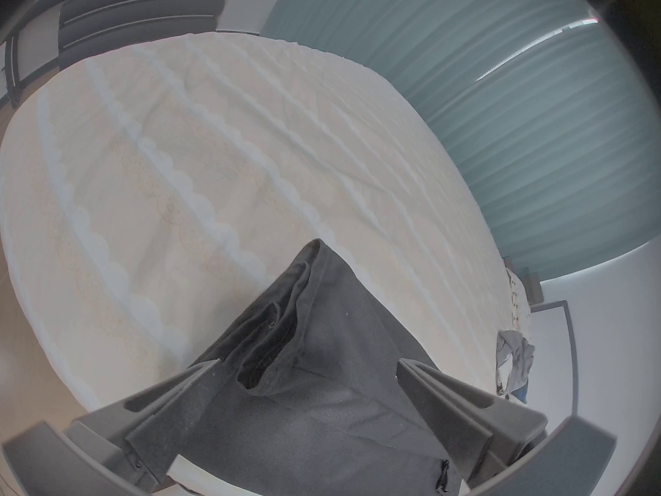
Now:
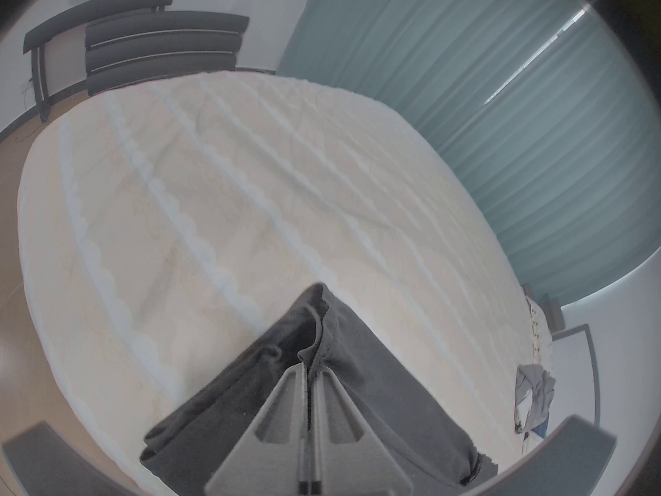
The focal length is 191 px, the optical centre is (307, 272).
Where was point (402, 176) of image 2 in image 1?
[392, 142]
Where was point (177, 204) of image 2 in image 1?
[171, 161]
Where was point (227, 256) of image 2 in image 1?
[227, 211]
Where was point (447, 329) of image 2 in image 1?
[435, 289]
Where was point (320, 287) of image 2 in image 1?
[318, 243]
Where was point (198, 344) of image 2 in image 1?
[203, 301]
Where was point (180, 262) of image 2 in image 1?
[178, 219]
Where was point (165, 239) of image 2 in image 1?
[160, 196]
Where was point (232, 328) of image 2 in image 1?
[236, 283]
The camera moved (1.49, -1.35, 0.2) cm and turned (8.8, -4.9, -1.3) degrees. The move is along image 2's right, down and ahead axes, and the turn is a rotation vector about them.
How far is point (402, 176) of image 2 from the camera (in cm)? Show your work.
In image 1: (392, 142)
Lens distortion: too large to triangulate
Estimated depth ≈ 37.7 cm
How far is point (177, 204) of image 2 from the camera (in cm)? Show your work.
In image 1: (171, 161)
Lens distortion: too large to triangulate
Estimated depth ≈ 14.3 cm
